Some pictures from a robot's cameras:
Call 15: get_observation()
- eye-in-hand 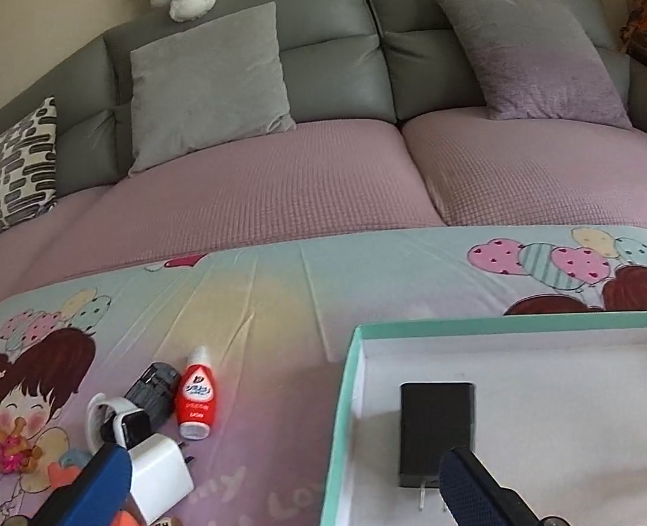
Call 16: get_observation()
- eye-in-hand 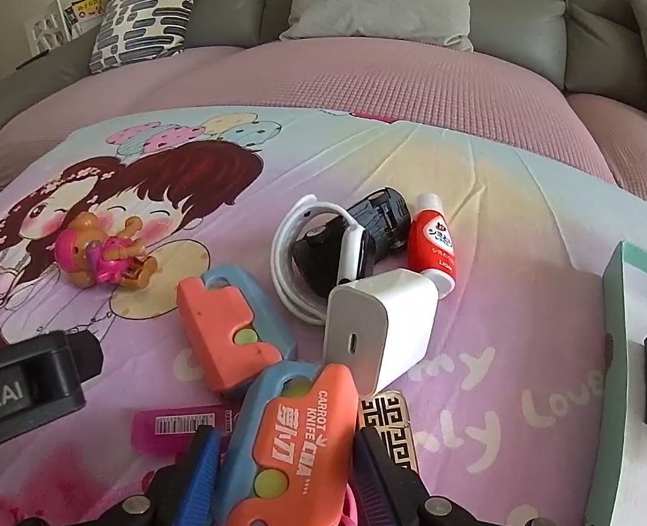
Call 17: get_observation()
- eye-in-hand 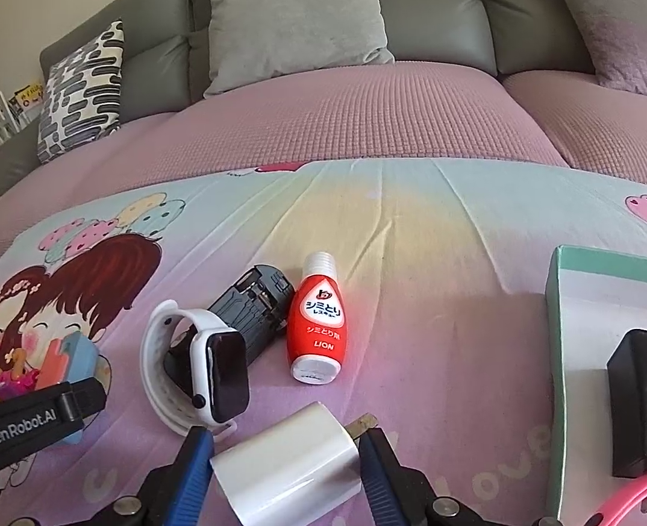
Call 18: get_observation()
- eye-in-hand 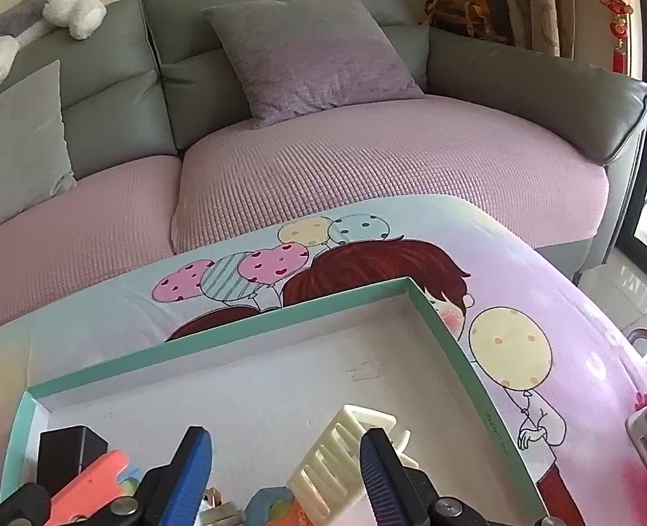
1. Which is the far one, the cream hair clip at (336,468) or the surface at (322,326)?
The surface at (322,326), I'd say.
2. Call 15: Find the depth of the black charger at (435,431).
Depth: 16 centimeters.
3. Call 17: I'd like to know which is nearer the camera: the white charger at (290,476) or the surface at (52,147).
Closer: the white charger at (290,476)
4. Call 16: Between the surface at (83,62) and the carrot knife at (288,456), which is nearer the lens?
The carrot knife at (288,456) is nearer the lens.
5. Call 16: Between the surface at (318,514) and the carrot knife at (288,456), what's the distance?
I'd say 2 centimeters.
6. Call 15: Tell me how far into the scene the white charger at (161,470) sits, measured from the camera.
Depth: 17 centimeters.
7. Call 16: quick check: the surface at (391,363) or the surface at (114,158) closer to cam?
That's the surface at (391,363).
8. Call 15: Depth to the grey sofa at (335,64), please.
About 83 centimeters.
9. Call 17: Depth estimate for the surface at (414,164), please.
The surface at (414,164) sits about 30 centimeters away.
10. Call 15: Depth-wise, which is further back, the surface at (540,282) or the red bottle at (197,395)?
Probably the surface at (540,282).
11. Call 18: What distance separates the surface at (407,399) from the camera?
Approximately 20 centimeters.
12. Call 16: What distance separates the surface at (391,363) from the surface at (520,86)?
My estimate is 58 centimeters.
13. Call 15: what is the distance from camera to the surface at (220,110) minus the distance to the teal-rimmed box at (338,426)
My estimate is 57 centimeters.
